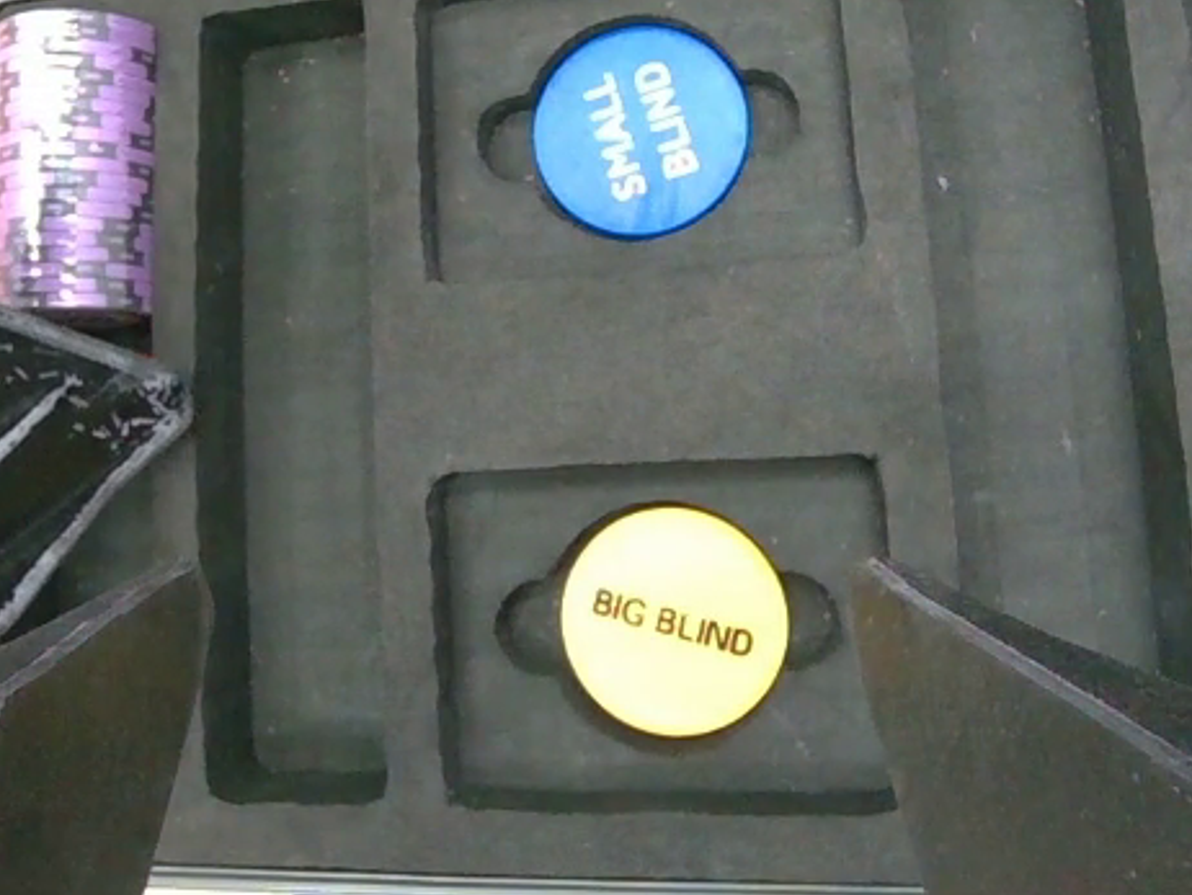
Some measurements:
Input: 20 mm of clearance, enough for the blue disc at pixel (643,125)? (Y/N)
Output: N
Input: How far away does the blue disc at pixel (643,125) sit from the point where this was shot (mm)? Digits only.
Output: 252
